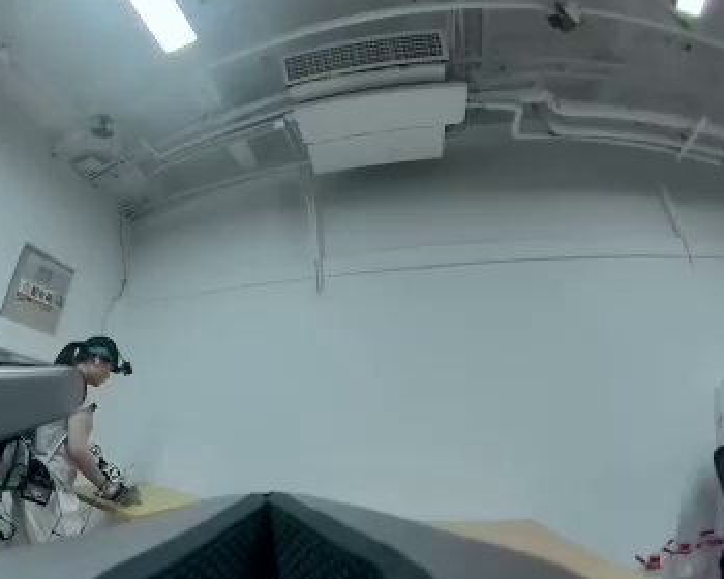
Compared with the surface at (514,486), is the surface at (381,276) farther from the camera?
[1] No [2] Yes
2
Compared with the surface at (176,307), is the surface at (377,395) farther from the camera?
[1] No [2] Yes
1
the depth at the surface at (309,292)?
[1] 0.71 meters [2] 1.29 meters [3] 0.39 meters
2
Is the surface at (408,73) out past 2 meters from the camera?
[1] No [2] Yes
1
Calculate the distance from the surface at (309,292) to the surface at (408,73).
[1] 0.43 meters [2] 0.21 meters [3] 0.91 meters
3
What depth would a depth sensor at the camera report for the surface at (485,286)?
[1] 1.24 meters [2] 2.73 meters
1
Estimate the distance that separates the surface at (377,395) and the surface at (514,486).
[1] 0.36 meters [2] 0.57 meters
2
